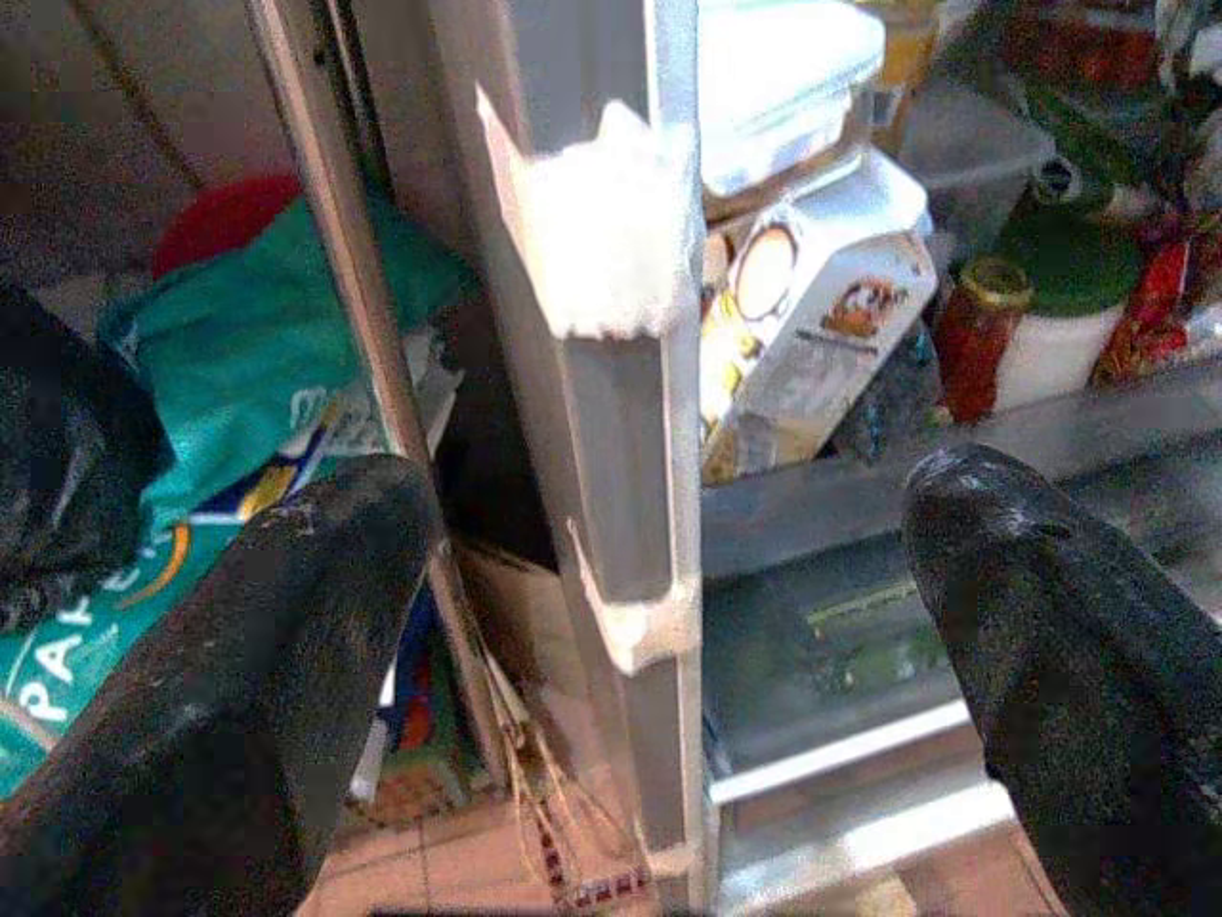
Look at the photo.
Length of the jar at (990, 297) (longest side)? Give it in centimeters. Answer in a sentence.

End to end, the jar at (990, 297) spans about 8.7 centimetres.

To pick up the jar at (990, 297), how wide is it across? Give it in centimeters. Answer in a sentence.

The jar at (990, 297) measures 3.7 centimetres across.

